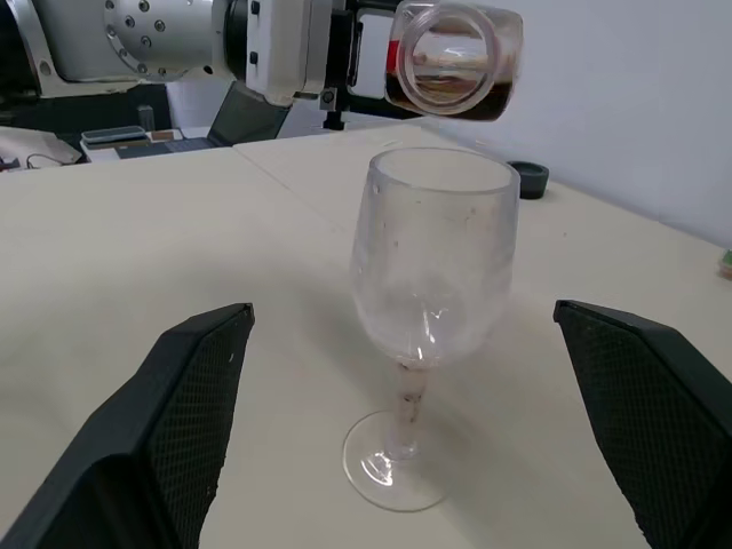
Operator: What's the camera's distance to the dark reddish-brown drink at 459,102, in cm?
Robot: 17.3 cm
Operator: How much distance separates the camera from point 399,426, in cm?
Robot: 27.4 cm
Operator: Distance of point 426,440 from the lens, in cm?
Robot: 27.4 cm
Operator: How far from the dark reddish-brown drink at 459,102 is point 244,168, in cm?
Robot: 55.0 cm
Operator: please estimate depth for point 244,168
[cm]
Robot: 67.2 cm
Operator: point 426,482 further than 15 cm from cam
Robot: yes
